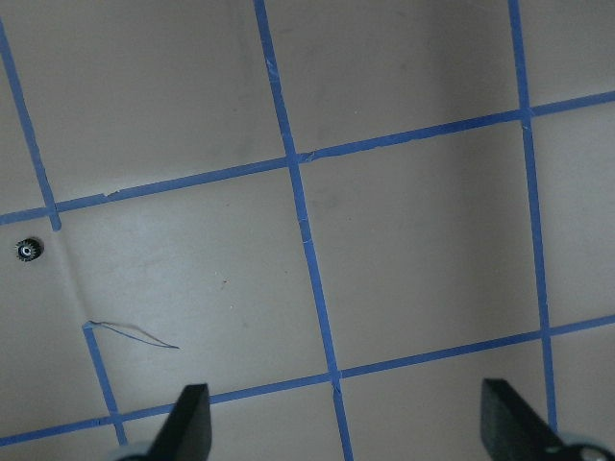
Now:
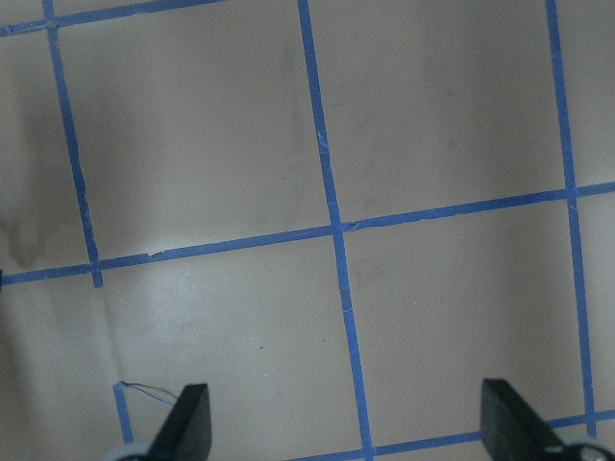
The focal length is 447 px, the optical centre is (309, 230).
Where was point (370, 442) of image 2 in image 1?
[336, 365]
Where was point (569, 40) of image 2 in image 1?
out of view
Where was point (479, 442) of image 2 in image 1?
[439, 360]
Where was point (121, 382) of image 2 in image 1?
[90, 322]
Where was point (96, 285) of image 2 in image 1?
[55, 228]
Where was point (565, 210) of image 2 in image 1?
[519, 131]
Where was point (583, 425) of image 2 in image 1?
[539, 341]
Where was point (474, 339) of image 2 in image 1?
[432, 263]
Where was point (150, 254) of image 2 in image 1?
[106, 195]
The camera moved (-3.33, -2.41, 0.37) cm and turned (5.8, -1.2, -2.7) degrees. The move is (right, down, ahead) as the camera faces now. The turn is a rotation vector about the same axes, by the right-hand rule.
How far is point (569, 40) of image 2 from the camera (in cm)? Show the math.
In image 1: out of view, so can't triangulate
Estimated depth: about 43.5 cm
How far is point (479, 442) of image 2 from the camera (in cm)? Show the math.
In image 1: (439, 360)
Lens distortion: small
Without the rotation = (439, 360) rotated by (-5.8, 1.2, 2.7) degrees = (447, 418)
Shift in x = 447 - 479 = -32 px
Pixels from centre = 447 - 309 = 138 px
Depth = (focal length * move right - pixels from centre * move ahead) / shift = (447 * (-3.33) - 138 * 0.37) / (-32) = (-1488.51 - 51.06) / (-32) = -1539.57 / (-32) = 48.1 cm
